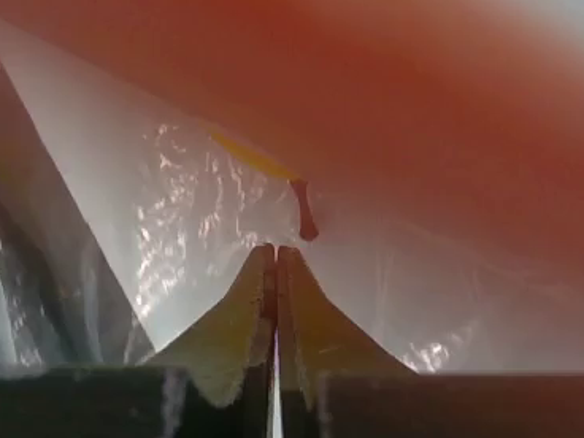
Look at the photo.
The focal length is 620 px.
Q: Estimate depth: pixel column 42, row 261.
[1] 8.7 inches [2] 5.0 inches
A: [1] 8.7 inches
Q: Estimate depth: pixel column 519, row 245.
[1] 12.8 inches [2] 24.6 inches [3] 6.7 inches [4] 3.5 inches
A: [3] 6.7 inches
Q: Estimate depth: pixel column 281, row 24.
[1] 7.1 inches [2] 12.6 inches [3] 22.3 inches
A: [1] 7.1 inches
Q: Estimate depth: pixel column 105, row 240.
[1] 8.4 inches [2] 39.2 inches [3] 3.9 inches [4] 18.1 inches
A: [1] 8.4 inches
